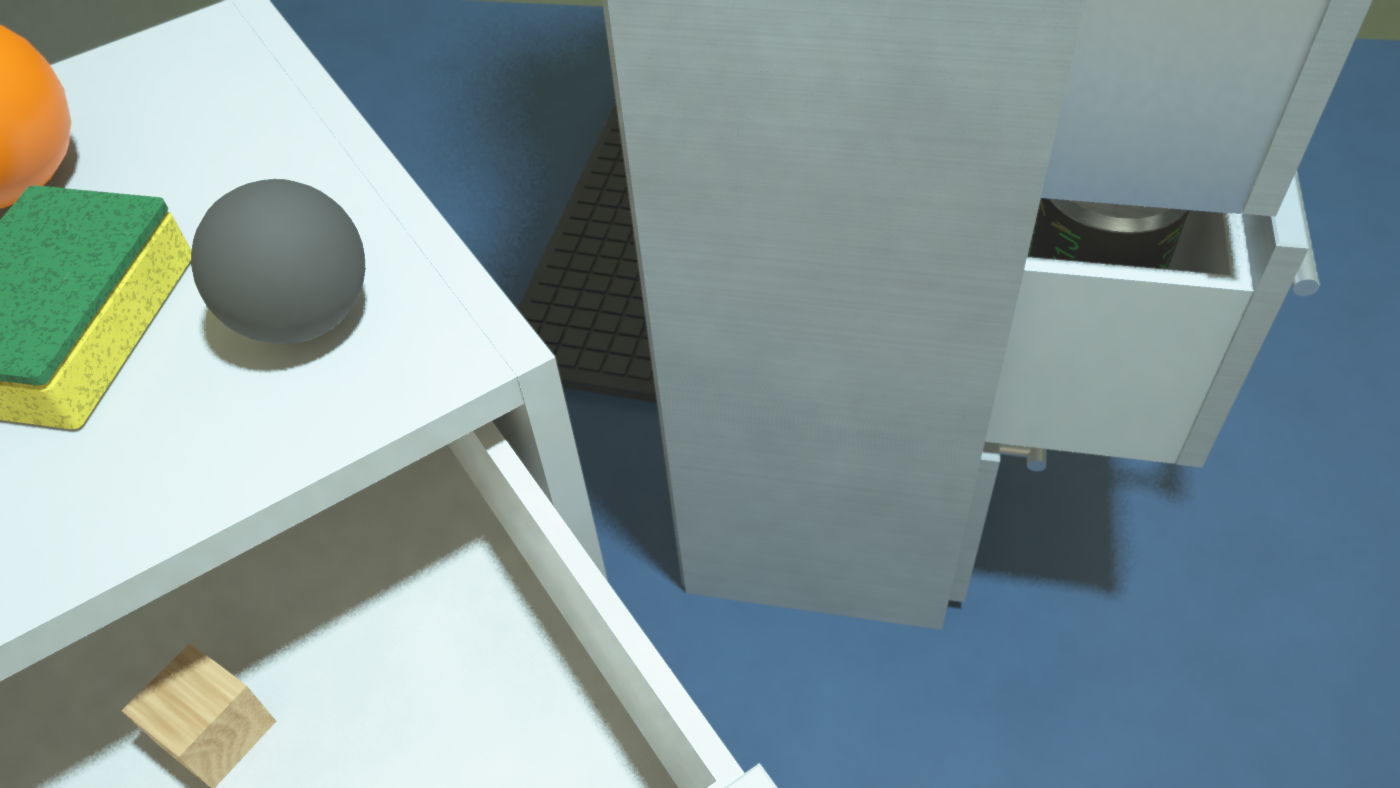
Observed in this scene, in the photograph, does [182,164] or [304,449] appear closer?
[304,449]

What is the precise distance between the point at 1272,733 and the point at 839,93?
472mm

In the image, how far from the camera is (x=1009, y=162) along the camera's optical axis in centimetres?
42.4

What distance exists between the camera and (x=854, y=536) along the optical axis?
641mm

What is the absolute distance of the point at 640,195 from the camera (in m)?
0.472

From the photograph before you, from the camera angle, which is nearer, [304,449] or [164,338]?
[304,449]

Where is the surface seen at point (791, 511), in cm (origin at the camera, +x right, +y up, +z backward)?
(5.0, -6.5, -63.4)

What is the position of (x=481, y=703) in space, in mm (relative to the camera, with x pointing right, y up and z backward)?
(-83, -117, -436)

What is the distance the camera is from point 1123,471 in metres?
0.769

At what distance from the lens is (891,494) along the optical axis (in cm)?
60.3

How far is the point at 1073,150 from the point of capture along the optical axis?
1.426ft

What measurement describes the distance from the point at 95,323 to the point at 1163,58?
37.9 centimetres

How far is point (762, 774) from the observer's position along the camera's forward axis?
32.2cm

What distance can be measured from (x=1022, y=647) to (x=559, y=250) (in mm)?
461

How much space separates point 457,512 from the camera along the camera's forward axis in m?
0.492

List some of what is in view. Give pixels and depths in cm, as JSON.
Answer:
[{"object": "ball", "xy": [278, 261], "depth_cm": 37.2}, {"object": "sponge", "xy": [78, 295], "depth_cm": 39.1}]

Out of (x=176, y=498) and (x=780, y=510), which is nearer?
(x=176, y=498)

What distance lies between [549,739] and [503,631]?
1.96 inches
